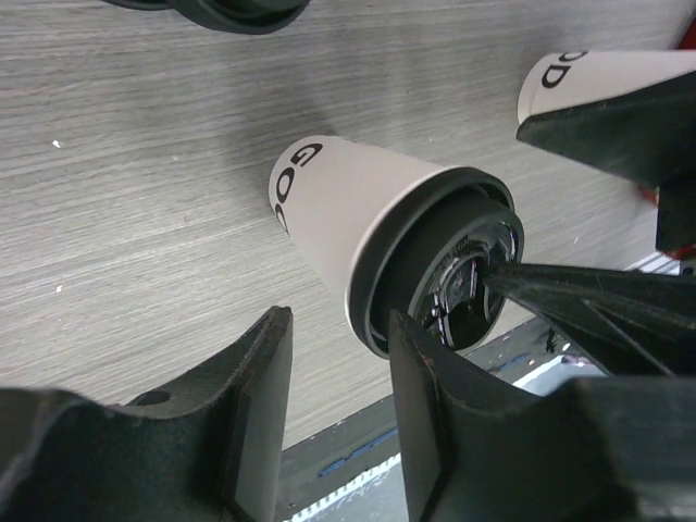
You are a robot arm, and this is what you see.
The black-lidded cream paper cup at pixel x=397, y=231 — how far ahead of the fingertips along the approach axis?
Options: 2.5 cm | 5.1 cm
2.5 cm
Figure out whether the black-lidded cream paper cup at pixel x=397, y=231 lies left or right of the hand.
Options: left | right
right
